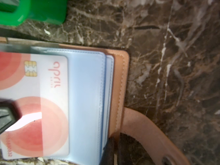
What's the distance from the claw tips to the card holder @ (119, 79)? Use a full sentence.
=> The gap from the gripper tips to the card holder @ (119, 79) is around 52 millimetres.
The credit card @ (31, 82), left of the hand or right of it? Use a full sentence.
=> The credit card @ (31, 82) lies to the gripper's left.
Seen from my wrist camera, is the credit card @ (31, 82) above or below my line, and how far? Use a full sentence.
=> In the wrist camera image, the vertical offset of the credit card @ (31, 82) from the gripper's pointing line is 49 millimetres up.
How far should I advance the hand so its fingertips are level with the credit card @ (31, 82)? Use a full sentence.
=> The approach-axis offset between the TCP and the credit card @ (31, 82) is 9 millimetres.
